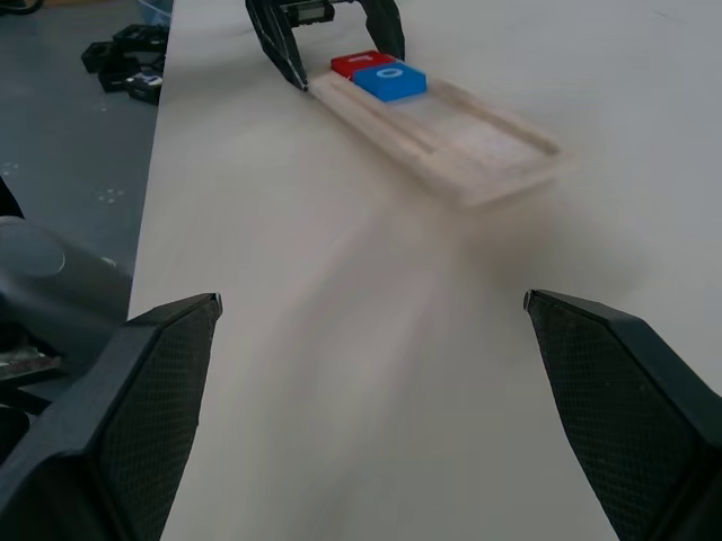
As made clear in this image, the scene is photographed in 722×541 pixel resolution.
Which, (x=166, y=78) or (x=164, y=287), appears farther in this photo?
(x=166, y=78)

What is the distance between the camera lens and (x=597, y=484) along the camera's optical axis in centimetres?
7.5

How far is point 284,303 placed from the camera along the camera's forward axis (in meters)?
0.172

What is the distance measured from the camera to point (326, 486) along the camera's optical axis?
0.405 ft

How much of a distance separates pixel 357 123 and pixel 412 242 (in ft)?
0.314

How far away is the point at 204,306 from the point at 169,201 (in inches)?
5.90

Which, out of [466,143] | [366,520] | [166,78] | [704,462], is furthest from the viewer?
[166,78]

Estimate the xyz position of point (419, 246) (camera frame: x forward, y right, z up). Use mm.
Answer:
(188, 28, 10)

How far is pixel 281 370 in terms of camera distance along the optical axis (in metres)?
0.151

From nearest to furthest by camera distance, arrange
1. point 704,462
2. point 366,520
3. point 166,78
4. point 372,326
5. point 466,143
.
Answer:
1. point 704,462
2. point 366,520
3. point 372,326
4. point 466,143
5. point 166,78

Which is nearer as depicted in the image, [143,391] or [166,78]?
[143,391]

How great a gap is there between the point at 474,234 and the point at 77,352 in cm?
38.6

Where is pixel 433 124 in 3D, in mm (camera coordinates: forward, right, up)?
(247, 45, 82)

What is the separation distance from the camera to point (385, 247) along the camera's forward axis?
0.189m

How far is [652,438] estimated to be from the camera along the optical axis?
0.203 ft

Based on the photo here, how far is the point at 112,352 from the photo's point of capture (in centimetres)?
6.7

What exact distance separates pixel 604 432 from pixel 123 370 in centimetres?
7.6

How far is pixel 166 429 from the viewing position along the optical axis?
0.070 metres

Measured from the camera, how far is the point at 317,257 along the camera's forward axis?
188 millimetres

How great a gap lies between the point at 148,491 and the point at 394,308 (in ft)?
0.372

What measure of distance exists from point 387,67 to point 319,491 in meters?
0.239

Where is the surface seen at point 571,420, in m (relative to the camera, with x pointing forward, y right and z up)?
(0.084, 0.041, -0.029)

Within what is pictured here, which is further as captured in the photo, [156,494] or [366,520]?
[366,520]
